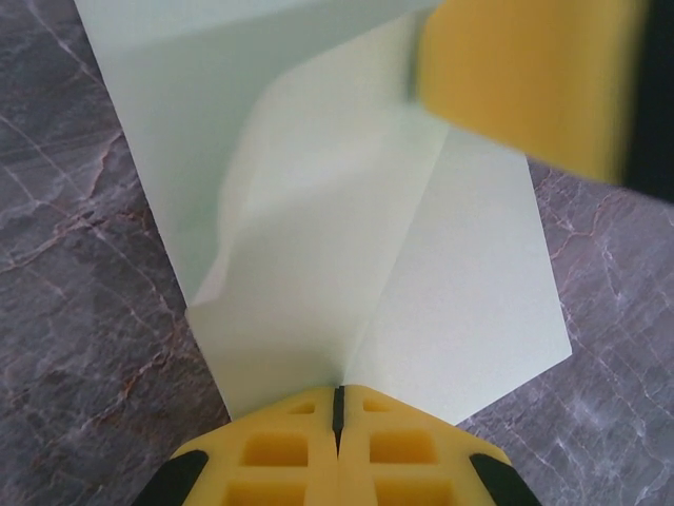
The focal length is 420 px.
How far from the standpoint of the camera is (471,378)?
0.357ft

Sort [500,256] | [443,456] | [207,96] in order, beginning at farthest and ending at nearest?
[500,256] > [207,96] > [443,456]

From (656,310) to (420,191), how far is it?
0.322 ft

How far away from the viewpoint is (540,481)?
120mm

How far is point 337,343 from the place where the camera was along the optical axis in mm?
95

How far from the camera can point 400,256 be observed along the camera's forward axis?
0.327 ft

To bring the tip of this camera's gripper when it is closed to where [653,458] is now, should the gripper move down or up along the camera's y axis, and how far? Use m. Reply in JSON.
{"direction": "down", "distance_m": 0.033}

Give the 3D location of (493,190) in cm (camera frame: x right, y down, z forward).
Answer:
(4.3, -1.7, 10.9)

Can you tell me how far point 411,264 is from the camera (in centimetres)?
10.1

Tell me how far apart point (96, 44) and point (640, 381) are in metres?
0.175

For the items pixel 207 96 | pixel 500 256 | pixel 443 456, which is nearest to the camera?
pixel 443 456

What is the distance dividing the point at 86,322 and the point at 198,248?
24 millimetres

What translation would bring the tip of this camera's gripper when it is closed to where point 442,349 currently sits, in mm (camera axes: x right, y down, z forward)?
(27, -10, 12)

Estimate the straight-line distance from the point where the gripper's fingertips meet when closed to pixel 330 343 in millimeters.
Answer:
15

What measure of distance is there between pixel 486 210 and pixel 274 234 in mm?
57

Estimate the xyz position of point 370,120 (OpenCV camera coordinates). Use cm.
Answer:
(0.9, -3.1, 9.6)

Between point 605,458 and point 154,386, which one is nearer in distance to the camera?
point 154,386

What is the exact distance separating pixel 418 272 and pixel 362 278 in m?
0.015

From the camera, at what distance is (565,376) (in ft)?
0.398

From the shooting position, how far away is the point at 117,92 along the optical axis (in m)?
0.077

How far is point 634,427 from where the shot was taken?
0.133m

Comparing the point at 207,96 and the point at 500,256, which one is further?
the point at 500,256

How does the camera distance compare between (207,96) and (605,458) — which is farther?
(605,458)

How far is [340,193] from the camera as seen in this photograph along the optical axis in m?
0.094

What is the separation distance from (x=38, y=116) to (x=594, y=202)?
140 mm

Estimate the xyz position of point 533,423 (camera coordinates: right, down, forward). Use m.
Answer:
(0.058, 0.048, 0.117)

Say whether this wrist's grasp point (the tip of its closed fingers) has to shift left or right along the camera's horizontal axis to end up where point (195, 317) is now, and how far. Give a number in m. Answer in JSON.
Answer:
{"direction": "left", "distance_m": 0.029}
